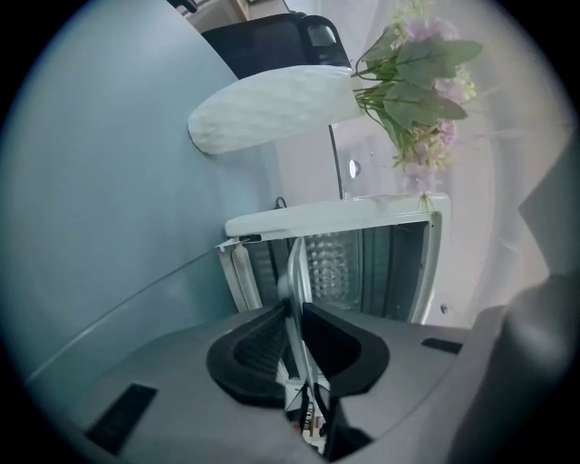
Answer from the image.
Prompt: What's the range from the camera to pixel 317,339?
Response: 7.8 centimetres

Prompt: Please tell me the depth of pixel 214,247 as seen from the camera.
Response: 14.5 centimetres

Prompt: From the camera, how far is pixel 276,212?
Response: 13.1 centimetres

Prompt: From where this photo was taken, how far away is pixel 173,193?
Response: 9.6 centimetres

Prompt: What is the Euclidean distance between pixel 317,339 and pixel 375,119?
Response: 19.6 centimetres

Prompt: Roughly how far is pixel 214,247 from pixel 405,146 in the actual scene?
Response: 21.9 centimetres

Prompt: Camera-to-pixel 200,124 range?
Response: 10.1 centimetres

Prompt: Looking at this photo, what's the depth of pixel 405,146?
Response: 8.8 centimetres

